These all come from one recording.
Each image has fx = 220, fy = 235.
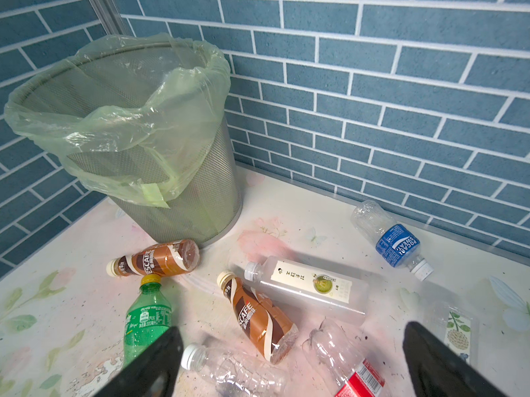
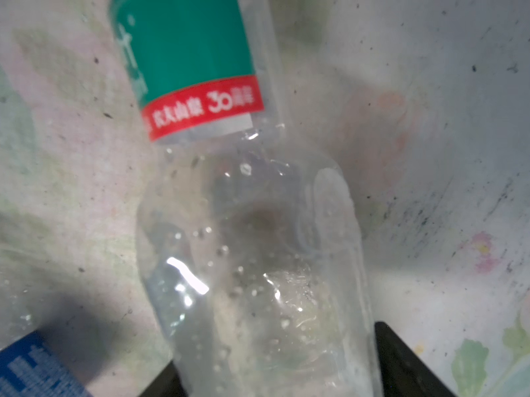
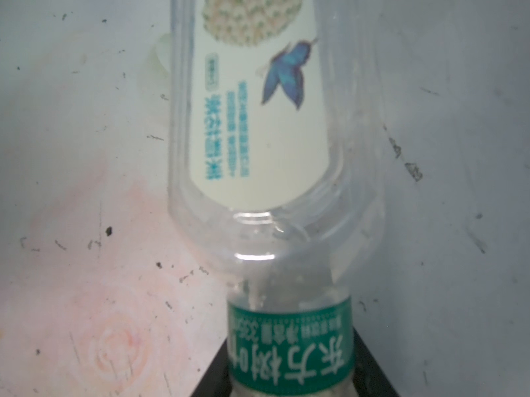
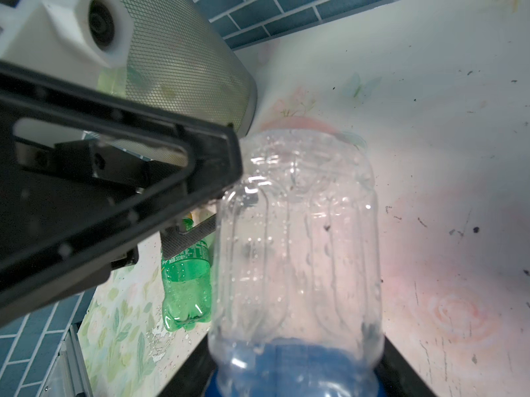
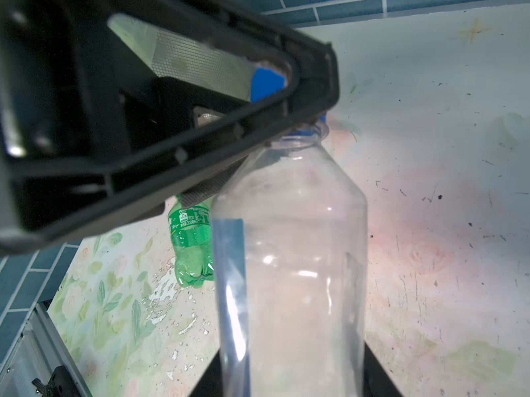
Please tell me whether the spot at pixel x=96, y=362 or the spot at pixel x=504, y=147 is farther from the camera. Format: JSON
{"estimate": "spot at pixel x=96, y=362"}

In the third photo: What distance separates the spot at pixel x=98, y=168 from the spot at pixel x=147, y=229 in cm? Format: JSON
{"estimate_cm": 4.9}

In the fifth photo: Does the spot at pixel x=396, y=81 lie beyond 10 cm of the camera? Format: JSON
{"estimate": true}

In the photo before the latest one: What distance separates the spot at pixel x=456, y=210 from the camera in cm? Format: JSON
{"estimate_cm": 16.8}

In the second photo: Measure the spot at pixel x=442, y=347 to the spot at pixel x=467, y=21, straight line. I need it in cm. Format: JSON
{"estimate_cm": 17.3}

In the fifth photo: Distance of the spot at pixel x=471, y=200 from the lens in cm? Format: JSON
{"estimate_cm": 21.0}

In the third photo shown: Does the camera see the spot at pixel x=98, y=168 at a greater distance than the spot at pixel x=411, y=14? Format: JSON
{"estimate": true}

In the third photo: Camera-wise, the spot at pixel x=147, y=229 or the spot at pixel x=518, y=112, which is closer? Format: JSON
{"estimate": "spot at pixel x=518, y=112"}

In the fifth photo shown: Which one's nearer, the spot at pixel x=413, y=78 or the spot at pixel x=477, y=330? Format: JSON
{"estimate": "spot at pixel x=477, y=330"}

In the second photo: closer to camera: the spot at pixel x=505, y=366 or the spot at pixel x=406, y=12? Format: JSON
{"estimate": "spot at pixel x=406, y=12"}

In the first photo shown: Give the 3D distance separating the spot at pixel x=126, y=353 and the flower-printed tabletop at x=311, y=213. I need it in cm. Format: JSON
{"estimate_cm": 38.8}

